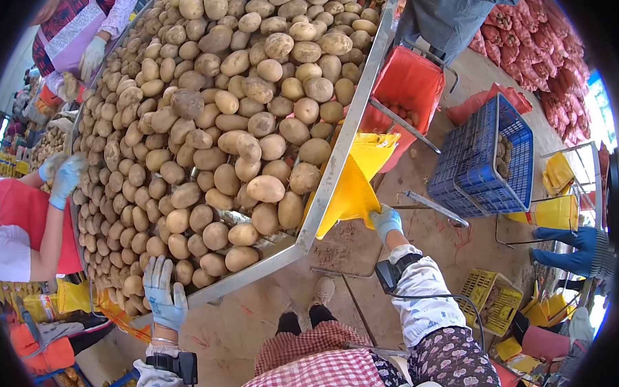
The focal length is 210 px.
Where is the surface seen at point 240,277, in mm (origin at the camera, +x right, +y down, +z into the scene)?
(-116, 142, 325)

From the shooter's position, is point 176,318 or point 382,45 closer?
point 176,318

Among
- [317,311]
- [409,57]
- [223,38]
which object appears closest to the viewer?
[223,38]

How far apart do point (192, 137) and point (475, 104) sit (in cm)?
145.8

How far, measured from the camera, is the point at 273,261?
0.32 m

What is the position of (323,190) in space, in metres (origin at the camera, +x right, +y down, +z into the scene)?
(0.023, -0.004, 0.333)

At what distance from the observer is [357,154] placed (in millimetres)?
539

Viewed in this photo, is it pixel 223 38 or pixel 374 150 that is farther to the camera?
pixel 374 150

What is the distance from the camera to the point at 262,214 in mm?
346

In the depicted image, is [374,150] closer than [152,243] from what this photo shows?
No

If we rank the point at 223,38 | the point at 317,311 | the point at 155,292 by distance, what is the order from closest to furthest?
the point at 155,292 → the point at 223,38 → the point at 317,311

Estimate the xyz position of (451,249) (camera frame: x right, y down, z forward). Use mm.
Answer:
(918, 346, 1099)

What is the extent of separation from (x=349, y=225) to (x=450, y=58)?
1141 mm

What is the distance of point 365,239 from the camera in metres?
1.13

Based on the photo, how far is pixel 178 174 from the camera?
0.37m

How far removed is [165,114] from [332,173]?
13.52 inches

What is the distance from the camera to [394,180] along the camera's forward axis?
1.16 meters

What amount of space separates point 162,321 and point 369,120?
0.74 meters

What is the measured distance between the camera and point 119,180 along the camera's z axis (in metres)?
0.35

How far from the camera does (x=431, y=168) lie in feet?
3.89

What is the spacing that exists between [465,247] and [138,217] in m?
1.66

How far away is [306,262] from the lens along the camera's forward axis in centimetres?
109.8

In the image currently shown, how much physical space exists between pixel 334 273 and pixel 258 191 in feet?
2.97
